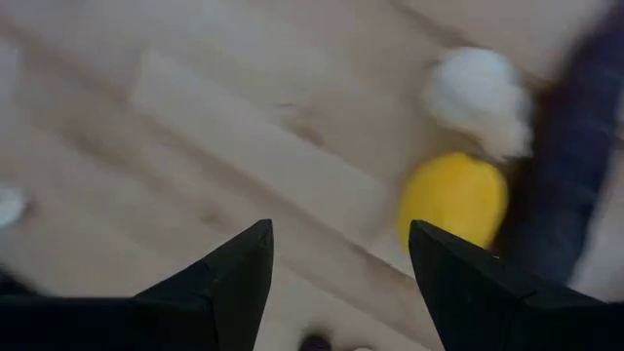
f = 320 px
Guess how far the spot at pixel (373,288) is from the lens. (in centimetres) It's about 22.6 centimetres away.
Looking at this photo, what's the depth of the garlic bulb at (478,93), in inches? Close to 5.8 inches.
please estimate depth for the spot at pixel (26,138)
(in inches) Approximately 9.1 inches.
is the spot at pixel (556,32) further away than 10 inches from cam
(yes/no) no
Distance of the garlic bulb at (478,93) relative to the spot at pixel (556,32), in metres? Estimated: 0.061 metres.
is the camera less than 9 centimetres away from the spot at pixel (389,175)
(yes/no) no
